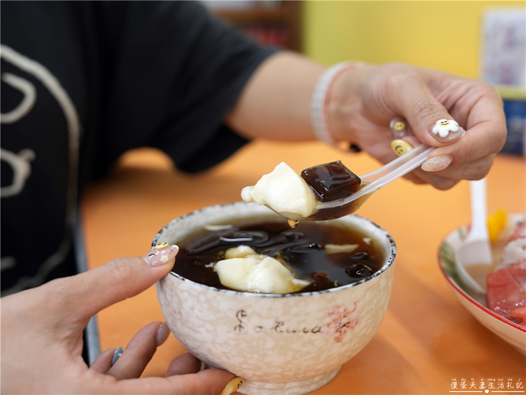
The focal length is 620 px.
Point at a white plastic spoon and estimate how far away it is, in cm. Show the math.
Pixel: (475, 242)
Opposite edges: (472, 289), (480, 179)
Size in pixels = √((480 - 472)² + (289 - 179)²) = 110 px
Real size ≈ 6.5 cm
Depth = focal length × real size / size in pixels = 620 × 6.5 / 110 = 36.6 cm
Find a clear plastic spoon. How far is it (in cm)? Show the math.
Pixel: (366, 186)
Opposite edges: (294, 219), (434, 148)
Size in pixels = √((434 - 294)² + (219 - 148)²) = 157 px
Real size ≈ 8.0 cm
Depth = focal length × real size / size in pixels = 620 × 8.0 / 157 = 31.6 cm
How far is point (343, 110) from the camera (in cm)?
44.5
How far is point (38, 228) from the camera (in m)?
0.49
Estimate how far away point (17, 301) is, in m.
0.26
